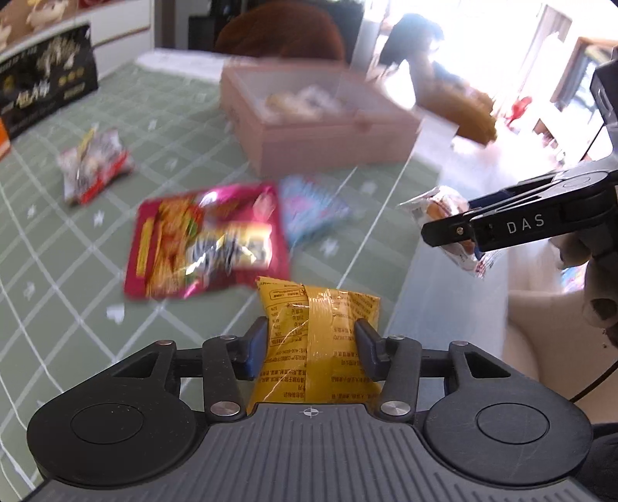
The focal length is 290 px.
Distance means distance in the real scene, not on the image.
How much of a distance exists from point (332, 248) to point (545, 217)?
164 millimetres

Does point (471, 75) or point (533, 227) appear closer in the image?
point (533, 227)

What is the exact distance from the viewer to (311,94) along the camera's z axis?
371mm

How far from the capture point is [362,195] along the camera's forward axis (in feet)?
0.946

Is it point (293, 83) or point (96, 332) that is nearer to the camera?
point (96, 332)

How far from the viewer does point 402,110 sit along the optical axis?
0.321m

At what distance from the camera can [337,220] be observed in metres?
0.251

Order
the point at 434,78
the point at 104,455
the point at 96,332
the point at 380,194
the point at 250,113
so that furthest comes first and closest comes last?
the point at 434,78
the point at 380,194
the point at 250,113
the point at 96,332
the point at 104,455

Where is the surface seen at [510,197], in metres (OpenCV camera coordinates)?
(0.152, -0.043, 0.176)

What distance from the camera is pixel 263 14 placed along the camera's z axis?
32.00 inches

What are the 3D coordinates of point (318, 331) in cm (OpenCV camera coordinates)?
(0.5, 3.7, 13.7)

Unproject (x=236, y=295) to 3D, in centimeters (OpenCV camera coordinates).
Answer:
(-5.1, 2.9, 19.8)

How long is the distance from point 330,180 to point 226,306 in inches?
6.70

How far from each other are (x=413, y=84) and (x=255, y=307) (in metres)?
2.035

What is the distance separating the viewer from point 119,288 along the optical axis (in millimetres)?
183

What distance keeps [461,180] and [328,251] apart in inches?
9.87

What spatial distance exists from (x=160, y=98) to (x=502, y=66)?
4.786 metres

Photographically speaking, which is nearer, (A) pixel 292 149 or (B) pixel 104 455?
(B) pixel 104 455

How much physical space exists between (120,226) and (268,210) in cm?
13.6

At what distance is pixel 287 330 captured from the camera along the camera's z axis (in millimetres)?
138

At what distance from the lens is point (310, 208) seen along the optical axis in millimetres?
242

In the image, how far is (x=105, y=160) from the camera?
8.99 inches

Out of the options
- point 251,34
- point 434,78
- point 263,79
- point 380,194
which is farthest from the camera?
point 434,78
